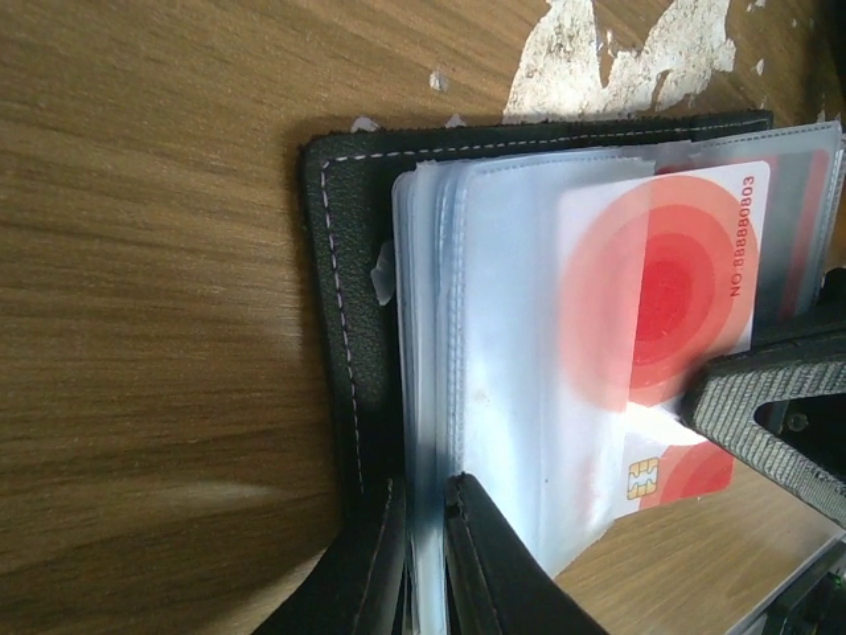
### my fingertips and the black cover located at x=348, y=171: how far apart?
6.1 cm

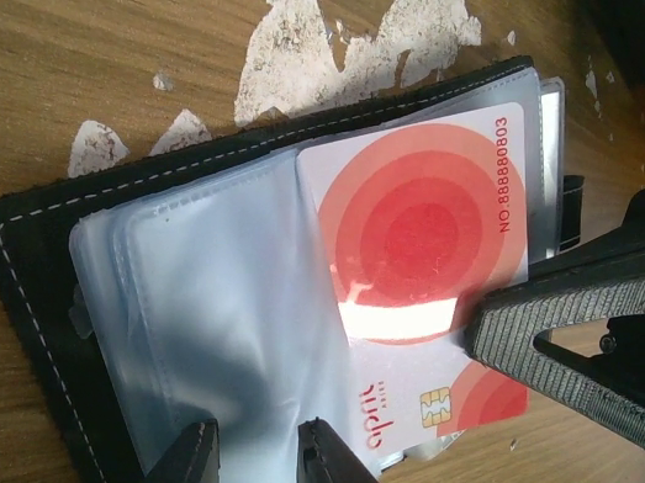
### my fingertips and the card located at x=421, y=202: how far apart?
6.5 cm

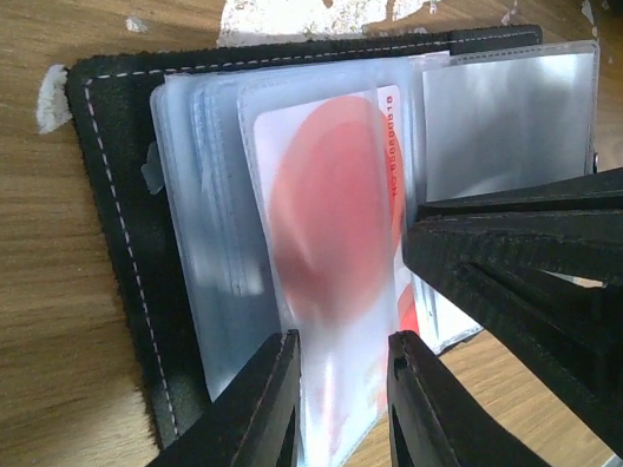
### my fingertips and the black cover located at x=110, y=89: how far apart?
6.9 cm

